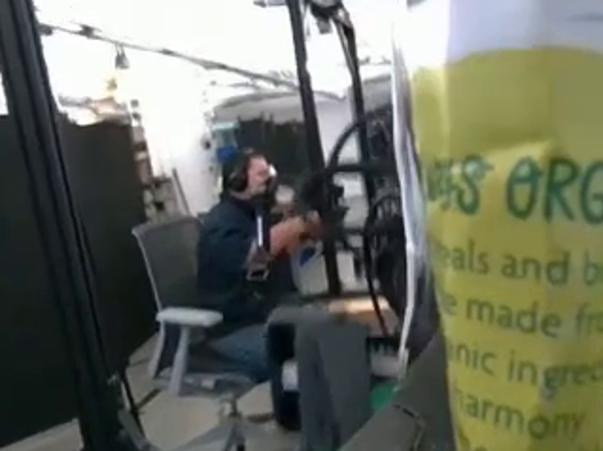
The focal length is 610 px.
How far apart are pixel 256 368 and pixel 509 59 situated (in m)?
2.676

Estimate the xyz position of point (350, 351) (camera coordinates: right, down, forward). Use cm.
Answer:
(2.2, 5.5, 26.3)

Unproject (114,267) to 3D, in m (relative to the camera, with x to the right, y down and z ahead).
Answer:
(-1.087, 0.254, 3.850)

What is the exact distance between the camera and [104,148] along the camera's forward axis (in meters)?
4.081

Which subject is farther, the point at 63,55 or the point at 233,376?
the point at 63,55

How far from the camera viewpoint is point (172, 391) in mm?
2837

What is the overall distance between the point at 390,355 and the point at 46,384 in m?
3.827

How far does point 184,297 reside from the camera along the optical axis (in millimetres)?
2777

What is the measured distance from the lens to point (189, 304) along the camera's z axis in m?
2.761

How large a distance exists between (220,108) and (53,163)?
14.688ft

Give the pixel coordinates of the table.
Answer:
(361,306)

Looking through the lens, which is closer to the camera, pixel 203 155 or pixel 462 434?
pixel 462 434

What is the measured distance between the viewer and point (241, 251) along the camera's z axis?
102.37 inches

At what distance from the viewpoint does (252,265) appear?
2.548 m

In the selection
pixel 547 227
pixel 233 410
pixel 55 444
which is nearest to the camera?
pixel 547 227

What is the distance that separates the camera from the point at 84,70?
15.423 feet

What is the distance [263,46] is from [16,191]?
248.1cm

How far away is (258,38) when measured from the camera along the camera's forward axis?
522.7cm
